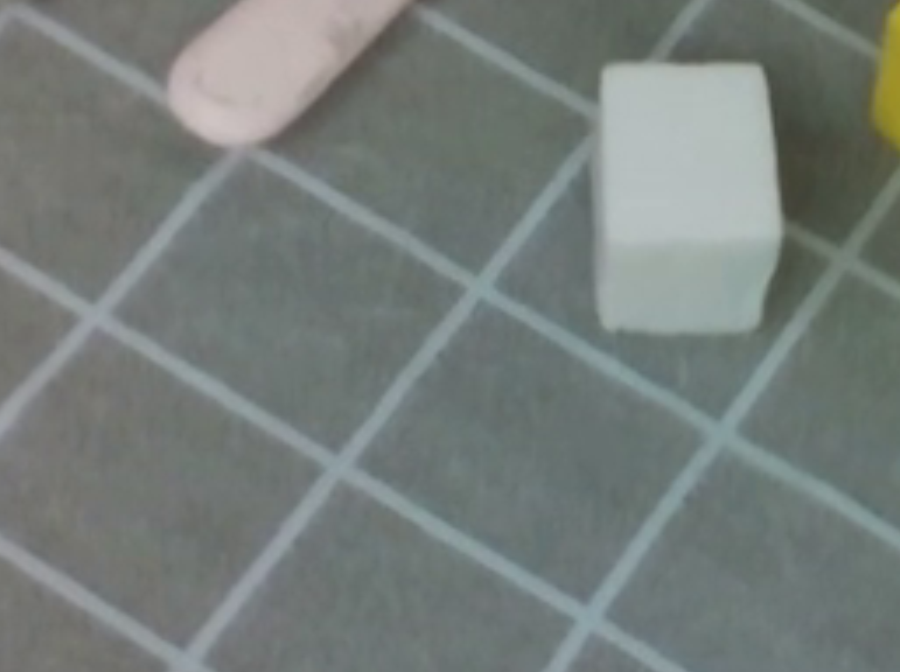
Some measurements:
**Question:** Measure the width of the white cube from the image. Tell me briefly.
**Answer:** The white cube: about 2.9 centimeters.

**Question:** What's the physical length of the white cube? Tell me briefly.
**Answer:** My estimate is 4.6 centimeters.

